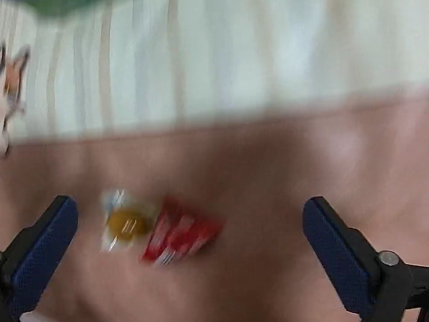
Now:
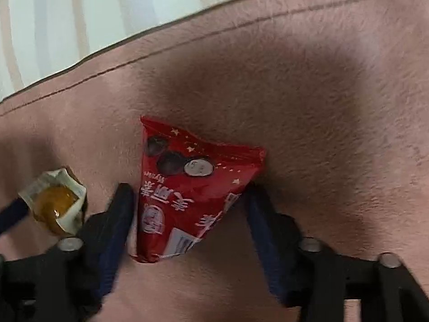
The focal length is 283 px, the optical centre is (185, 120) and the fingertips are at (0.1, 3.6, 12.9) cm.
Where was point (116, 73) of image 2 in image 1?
[203, 136]
